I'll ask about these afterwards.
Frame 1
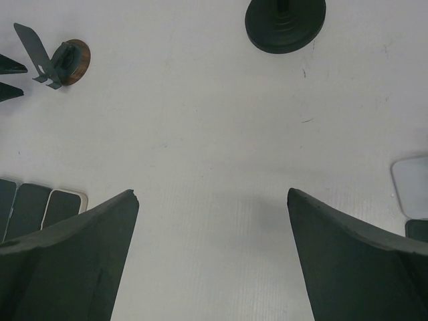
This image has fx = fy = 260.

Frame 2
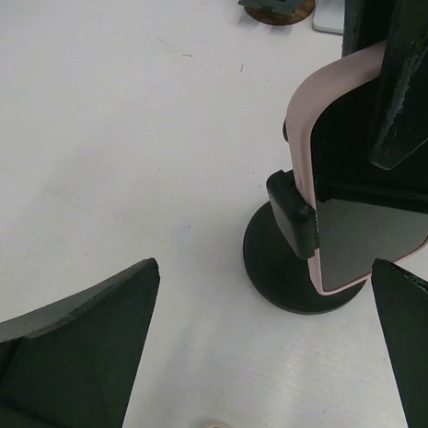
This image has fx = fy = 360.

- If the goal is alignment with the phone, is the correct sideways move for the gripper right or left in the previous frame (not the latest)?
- left
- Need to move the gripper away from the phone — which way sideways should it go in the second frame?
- left
